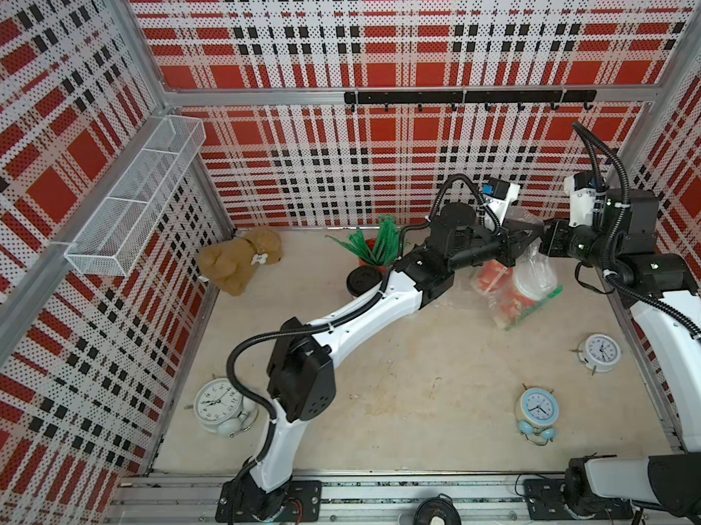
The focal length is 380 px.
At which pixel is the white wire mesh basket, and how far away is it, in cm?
(119, 229), 71.6 cm
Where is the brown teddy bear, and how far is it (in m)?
(230, 264), 0.985 m
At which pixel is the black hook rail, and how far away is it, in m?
(553, 96), 0.893 m
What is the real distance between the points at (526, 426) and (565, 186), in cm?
50.5
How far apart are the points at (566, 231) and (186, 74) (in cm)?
89.2
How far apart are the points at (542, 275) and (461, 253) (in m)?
0.204
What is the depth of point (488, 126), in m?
1.006
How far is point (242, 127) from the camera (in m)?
0.991
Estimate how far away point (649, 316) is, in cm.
47.3
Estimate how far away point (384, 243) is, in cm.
99.3
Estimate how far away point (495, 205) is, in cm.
64.2
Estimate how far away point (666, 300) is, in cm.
46.0
